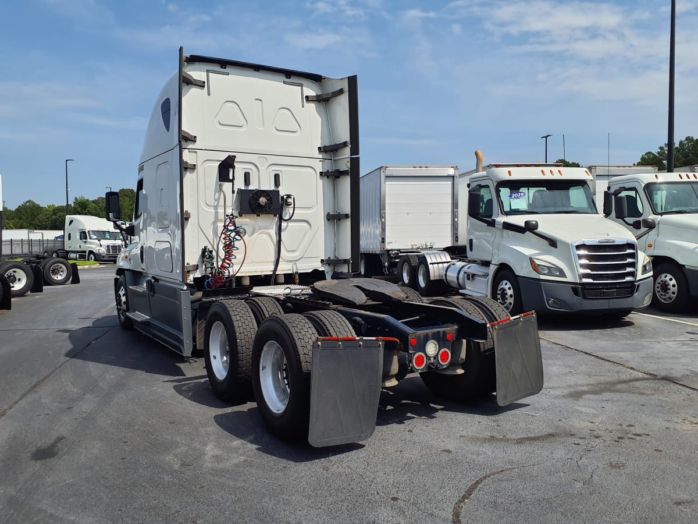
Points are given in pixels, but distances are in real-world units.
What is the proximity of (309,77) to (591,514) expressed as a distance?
20.1ft

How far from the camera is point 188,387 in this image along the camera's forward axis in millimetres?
6160

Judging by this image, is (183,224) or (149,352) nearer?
(183,224)

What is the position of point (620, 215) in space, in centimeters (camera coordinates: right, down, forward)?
(524, -89, 1096)

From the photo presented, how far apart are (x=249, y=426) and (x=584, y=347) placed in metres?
5.23

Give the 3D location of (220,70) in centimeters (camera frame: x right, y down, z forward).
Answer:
(-157, -234, 697)

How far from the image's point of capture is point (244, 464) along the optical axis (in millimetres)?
4008

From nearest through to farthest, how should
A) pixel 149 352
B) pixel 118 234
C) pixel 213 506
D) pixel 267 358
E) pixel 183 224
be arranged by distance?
pixel 213 506
pixel 267 358
pixel 183 224
pixel 149 352
pixel 118 234

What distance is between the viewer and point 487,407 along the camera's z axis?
17.2ft

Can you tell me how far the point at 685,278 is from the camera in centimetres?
1059

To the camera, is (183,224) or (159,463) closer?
(159,463)

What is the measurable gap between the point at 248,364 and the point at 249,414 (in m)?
0.46

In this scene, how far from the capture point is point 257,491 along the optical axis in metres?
3.56

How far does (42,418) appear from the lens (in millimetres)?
5145

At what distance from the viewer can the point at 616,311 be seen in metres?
9.47

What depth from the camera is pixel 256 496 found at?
137 inches

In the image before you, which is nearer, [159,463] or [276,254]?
[159,463]

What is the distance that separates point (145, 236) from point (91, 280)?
16.0 m

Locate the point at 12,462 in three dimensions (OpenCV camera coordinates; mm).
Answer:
(-2451, 1460, 4137)

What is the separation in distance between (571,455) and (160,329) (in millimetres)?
5292

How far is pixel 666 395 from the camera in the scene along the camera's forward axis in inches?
220

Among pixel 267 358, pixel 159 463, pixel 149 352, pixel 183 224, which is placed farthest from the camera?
pixel 149 352

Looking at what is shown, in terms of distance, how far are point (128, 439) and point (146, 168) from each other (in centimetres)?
464
